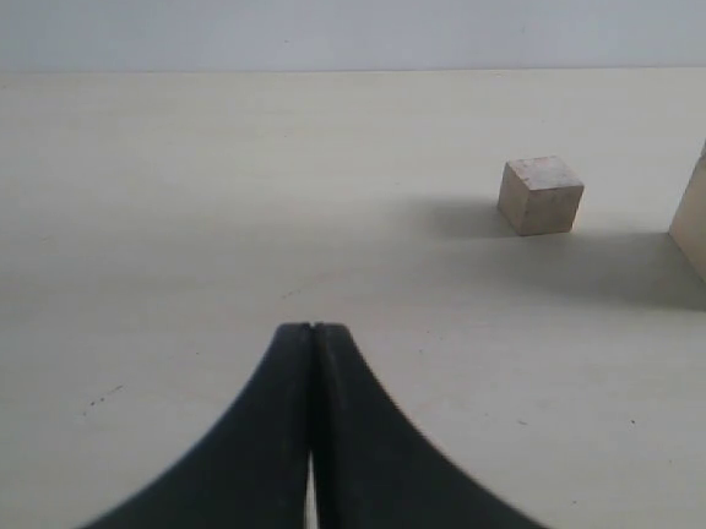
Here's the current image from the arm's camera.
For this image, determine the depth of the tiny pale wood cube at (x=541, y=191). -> The depth is 40.8 centimeters.
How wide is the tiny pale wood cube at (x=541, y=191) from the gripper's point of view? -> 5.7 centimeters or so.
